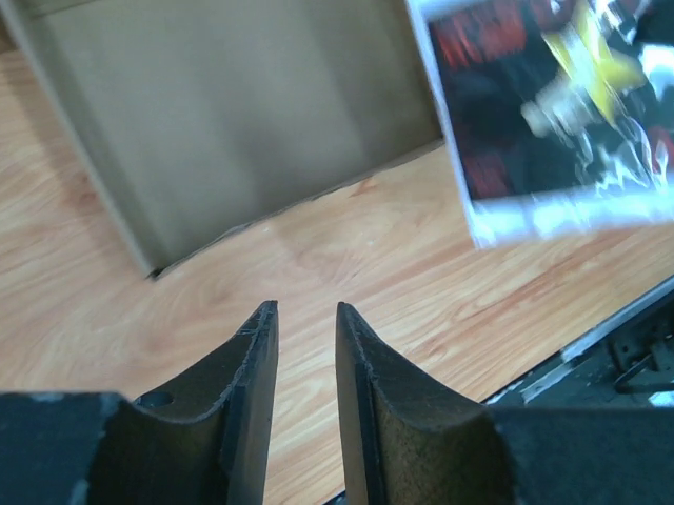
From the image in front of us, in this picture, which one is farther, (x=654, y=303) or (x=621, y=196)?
(x=654, y=303)

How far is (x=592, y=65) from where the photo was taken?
0.16m

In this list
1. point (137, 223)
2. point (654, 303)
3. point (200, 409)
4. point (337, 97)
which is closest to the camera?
point (200, 409)

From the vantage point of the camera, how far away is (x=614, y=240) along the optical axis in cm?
44.2

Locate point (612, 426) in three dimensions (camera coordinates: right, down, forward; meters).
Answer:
(0.020, 0.013, 0.034)

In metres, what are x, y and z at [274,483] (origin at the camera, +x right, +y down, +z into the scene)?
(-0.045, 0.166, 0.321)

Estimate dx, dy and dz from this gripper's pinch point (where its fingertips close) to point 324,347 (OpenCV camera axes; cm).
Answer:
(0.1, 5.2, 18.9)

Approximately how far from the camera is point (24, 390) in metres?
0.27

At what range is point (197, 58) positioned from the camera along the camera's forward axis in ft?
1.02

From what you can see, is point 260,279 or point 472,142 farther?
point 260,279

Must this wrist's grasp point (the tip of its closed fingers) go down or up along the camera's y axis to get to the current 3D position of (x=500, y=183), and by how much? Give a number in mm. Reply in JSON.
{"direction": "up", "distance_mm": 46}

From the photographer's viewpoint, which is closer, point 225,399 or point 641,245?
point 225,399

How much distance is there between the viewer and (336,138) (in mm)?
346

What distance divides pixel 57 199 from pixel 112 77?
0.290 ft

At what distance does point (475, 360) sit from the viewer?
0.38m

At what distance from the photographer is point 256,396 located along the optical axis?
0.08m

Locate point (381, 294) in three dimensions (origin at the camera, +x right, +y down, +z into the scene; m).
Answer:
(0.034, 0.032, 0.356)

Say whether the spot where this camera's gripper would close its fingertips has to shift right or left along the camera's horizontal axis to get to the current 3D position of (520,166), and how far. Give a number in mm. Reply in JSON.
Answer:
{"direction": "right", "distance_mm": 81}

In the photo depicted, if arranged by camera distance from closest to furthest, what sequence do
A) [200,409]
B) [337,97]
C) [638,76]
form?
[200,409]
[638,76]
[337,97]

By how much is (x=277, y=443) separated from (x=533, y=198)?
0.24 meters

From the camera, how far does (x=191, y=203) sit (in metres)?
0.31

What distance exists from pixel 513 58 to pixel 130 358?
0.895ft

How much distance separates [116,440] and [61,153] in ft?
1.01

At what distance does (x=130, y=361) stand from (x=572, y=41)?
0.29m

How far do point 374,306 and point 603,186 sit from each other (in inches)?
8.05

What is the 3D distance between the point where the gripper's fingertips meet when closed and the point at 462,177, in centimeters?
8.9

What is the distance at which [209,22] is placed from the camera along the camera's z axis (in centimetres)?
31.5
